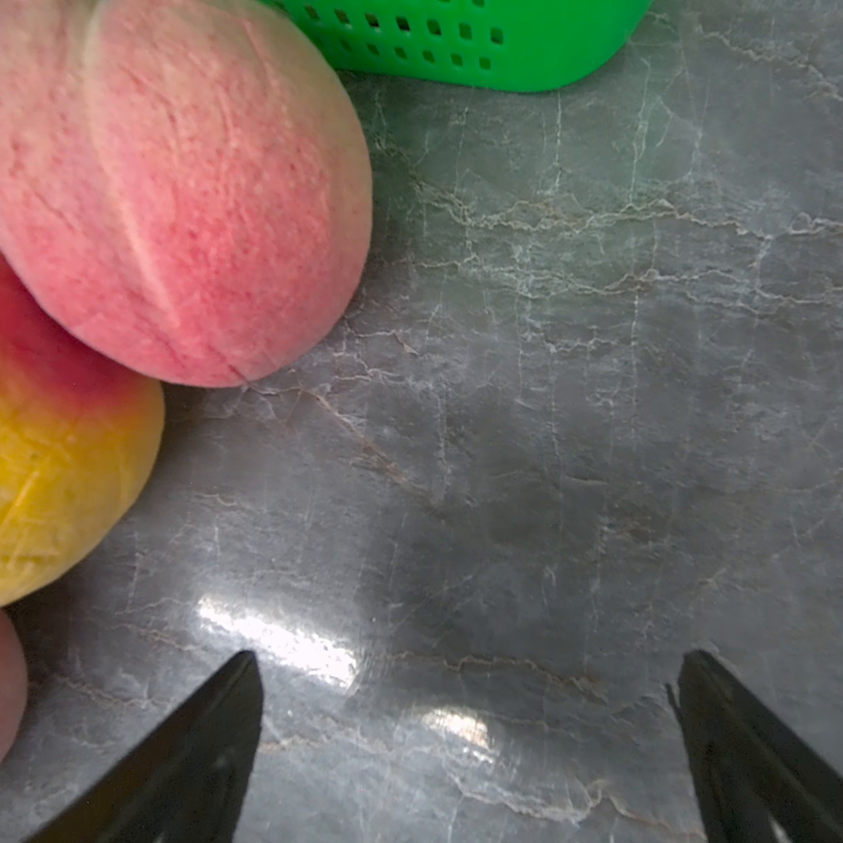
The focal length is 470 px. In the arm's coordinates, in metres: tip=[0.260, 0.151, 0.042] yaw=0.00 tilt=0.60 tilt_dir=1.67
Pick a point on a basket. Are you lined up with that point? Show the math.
Basket: at (508, 45)
Spot straight below the gripper: (473, 627)
Error right in the picture ≈ 0.009 m
Error up in the picture ≈ 0.135 m
Picture right, in the arm's axes = (cos(yaw), sin(yaw)) = (cos(0.00), sin(0.00)) = (1.000, 0.000)
Picture up, in the arm's axes = (-sin(yaw), cos(yaw)) = (0.000, 1.000)
Move = error right × picture right + error up × picture up = 0.009 × (1.000, 0.000) + 0.135 × (0.000, 1.000) = (0.009, 0.135) m
Target = tip + move = (0.260, 0.151) + (0.009, 0.135) = (0.269, 0.286) m
Length of the move = √(0.009² + 0.135²) = 0.135 m
Lined up (within 0.02 m)? 0.135 ≥ 0.02, so no
